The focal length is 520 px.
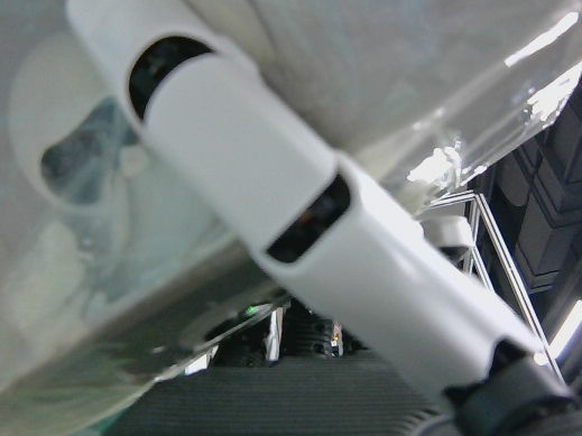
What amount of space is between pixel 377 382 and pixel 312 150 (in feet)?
0.146

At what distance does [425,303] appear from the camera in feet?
0.255

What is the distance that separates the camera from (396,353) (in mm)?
82

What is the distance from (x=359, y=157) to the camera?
9.6 cm

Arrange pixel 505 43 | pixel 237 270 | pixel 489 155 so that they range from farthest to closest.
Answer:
pixel 489 155 → pixel 237 270 → pixel 505 43

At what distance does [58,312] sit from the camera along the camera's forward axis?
124 mm

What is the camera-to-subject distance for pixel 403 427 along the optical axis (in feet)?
0.266

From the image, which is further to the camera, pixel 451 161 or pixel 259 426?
pixel 451 161

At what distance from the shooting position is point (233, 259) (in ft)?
0.368

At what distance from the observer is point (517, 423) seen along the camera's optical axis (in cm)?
7.0

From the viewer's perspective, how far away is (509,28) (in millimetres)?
95

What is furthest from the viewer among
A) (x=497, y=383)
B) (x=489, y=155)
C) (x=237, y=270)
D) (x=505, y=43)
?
(x=489, y=155)

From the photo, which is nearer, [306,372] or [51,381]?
[306,372]

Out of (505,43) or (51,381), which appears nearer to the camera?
(505,43)

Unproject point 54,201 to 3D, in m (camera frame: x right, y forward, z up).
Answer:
(-0.056, 0.125, 0.004)

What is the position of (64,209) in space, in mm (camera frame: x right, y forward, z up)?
(-53, 123, 2)

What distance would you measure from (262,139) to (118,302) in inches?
2.38

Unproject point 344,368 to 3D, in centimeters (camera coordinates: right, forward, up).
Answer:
(1.0, 9.8, -2.8)

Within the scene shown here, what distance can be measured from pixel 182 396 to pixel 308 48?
0.068m

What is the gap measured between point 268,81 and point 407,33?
0.092 ft

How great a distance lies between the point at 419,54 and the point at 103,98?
7.0 centimetres

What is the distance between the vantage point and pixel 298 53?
9.7cm

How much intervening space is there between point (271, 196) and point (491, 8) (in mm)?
58
